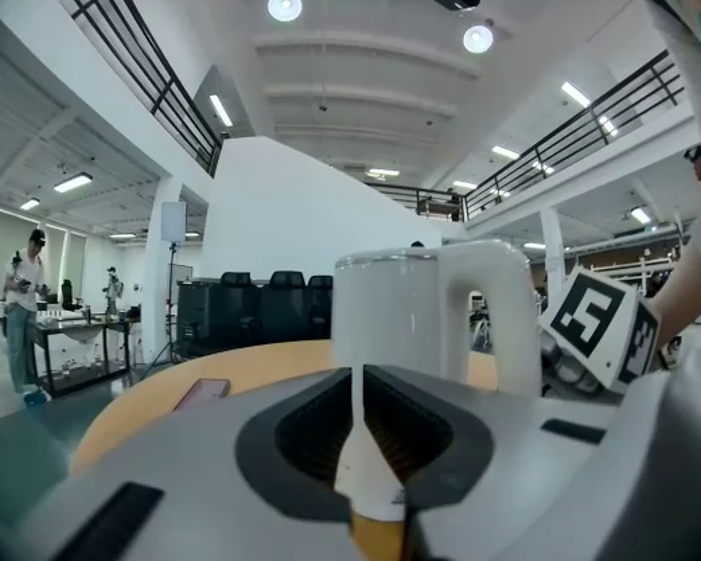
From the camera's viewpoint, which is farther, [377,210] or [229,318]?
[377,210]

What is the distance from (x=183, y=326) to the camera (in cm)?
212.1

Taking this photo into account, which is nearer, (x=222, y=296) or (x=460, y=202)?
(x=222, y=296)

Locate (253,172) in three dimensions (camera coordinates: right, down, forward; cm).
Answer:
(-167.7, -182.2, 303.5)

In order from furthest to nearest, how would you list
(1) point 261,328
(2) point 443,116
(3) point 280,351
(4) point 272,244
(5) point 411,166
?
1. (5) point 411,166
2. (2) point 443,116
3. (4) point 272,244
4. (1) point 261,328
5. (3) point 280,351

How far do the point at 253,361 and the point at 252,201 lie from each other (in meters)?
3.123

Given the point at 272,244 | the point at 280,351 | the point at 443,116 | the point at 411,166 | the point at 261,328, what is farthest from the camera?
the point at 411,166

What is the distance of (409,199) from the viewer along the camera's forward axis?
18.111 feet

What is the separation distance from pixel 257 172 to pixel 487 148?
678.0 centimetres

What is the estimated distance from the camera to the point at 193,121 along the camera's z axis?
2.202 m

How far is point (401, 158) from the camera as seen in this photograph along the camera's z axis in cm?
663.1

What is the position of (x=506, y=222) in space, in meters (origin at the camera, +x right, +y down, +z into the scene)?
(3.491, -1.255, 3.746)

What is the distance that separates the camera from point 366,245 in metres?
3.279

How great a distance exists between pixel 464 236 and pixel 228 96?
23.084 ft

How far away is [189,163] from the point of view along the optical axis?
2209 mm

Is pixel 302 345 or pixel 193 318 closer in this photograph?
pixel 302 345

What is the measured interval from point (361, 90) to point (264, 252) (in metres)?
4.905

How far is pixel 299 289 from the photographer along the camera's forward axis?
2033 mm

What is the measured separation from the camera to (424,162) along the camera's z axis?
22.302 ft

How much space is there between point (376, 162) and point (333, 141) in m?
1.855

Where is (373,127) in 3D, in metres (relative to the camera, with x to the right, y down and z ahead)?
(0.687, -4.764, 5.315)

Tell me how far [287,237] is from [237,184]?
1.315 meters

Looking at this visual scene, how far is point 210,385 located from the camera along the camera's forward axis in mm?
440
